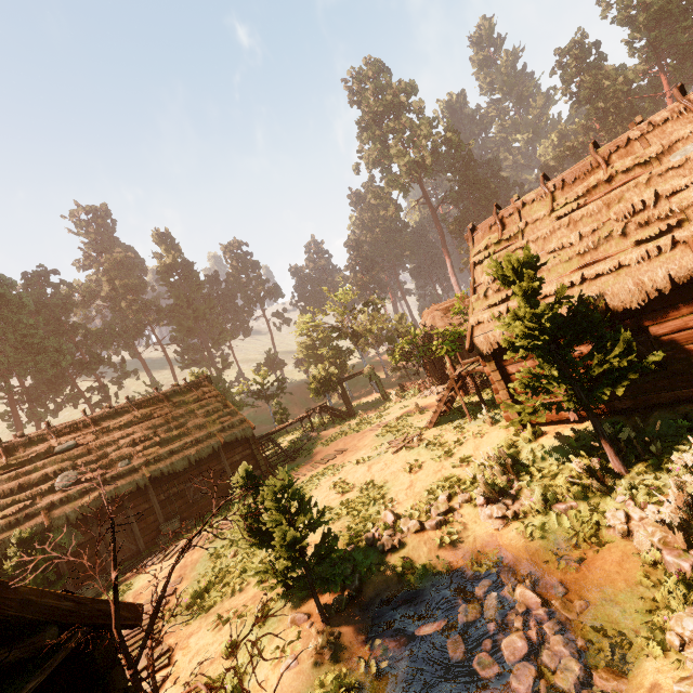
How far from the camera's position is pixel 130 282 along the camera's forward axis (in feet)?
174

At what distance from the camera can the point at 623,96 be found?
49594 millimetres

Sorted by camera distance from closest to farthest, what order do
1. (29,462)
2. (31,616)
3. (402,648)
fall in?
(31,616) → (402,648) → (29,462)

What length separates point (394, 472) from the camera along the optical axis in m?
14.1

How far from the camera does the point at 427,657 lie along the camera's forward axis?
23.6 ft

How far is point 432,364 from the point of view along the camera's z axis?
32.2 metres

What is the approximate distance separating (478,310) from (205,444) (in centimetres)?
1646

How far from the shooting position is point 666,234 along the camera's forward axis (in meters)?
8.96

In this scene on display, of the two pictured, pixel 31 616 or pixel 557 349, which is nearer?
pixel 31 616

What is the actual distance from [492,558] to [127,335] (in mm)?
55885

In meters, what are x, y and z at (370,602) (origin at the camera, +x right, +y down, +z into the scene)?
(0.61, 6.41, 8.67)

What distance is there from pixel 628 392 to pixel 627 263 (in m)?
3.68

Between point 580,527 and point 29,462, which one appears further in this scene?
point 29,462

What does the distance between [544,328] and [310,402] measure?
159ft

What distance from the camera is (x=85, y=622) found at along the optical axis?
439 centimetres

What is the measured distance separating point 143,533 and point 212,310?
153 feet

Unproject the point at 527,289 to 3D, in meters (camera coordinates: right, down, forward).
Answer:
(4.47, -1.40, 8.53)

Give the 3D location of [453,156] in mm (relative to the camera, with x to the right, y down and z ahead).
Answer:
(19238, -34277, 62500)

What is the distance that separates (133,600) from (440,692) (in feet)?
37.7

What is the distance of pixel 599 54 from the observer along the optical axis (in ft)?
175

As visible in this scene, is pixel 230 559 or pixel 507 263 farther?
pixel 230 559

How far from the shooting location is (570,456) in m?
9.55

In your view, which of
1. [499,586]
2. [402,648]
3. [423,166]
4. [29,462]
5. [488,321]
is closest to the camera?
[402,648]
